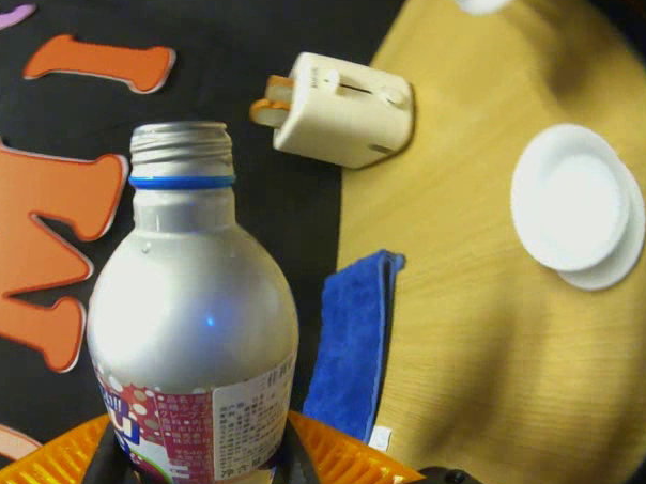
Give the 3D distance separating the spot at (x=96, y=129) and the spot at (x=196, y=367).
A straight line from the spot at (x=96, y=129) to the spot at (x=196, y=367) would be 58.9 centimetres long.
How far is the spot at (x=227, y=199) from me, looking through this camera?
Relative to the camera, the spot at (x=227, y=199) sits at a depth of 8.5 centimetres.
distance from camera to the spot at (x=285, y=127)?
The distance between the lens and the spot at (x=285, y=127) is 49.2 centimetres.
